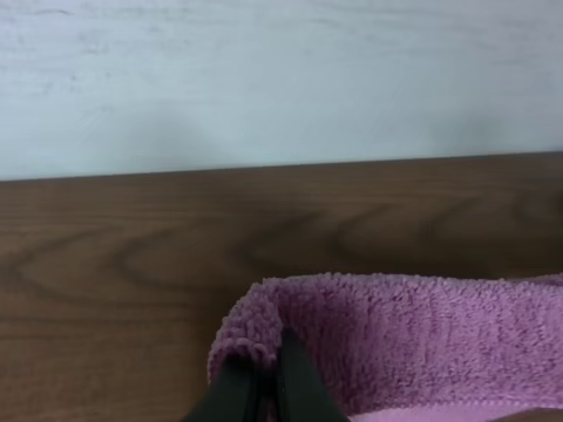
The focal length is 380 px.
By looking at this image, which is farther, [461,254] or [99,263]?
[461,254]

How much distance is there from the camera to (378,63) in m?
0.39

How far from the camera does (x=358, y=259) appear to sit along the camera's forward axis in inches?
14.83

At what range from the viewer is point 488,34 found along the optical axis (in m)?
0.40

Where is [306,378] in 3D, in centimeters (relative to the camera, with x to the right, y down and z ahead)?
(0.4, 2.9, 6.7)

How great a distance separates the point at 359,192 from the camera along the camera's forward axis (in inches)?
16.93

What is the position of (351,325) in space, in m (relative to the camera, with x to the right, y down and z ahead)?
(0.021, 0.034, 0.115)

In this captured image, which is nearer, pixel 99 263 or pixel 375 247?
pixel 99 263

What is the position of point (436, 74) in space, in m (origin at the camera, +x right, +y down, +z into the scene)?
(0.168, -0.148, 0.418)

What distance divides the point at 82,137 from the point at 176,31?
14.7 cm

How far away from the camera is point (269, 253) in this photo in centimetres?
36.1

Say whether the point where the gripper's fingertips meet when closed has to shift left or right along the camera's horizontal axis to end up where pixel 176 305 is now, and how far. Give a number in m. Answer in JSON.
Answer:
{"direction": "left", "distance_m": 0.083}

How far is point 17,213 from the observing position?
13.22 inches

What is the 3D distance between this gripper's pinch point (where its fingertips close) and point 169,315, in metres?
0.24

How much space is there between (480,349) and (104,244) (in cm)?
30.6

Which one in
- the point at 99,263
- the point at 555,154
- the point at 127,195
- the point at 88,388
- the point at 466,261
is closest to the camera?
the point at 88,388

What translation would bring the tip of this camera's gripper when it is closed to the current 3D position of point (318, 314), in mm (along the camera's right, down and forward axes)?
(16, -3, 18)

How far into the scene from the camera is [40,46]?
0.30 m

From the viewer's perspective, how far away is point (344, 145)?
463 millimetres

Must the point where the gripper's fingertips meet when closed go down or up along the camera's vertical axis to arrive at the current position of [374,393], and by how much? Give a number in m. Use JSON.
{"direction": "down", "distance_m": 0.021}

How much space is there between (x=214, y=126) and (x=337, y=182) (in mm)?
149

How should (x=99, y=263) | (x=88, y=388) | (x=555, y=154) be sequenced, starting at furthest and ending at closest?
(x=555, y=154)
(x=99, y=263)
(x=88, y=388)

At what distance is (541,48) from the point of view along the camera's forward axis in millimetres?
426

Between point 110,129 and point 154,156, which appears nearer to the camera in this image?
point 110,129

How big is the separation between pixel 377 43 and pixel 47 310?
0.38m

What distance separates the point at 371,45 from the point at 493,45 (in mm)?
140

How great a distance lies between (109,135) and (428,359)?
1.187 ft
